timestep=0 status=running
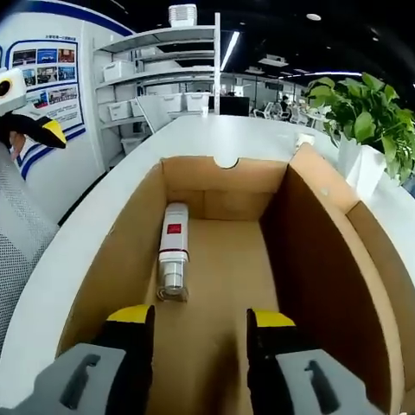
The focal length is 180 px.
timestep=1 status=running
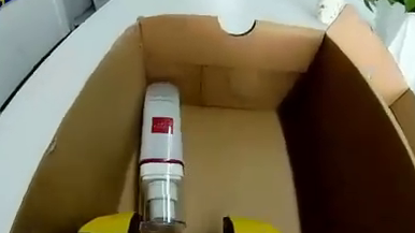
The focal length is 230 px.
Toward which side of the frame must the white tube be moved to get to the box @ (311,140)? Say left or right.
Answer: right
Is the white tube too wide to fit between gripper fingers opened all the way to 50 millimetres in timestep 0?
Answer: no
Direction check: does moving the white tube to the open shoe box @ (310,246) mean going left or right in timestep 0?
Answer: right
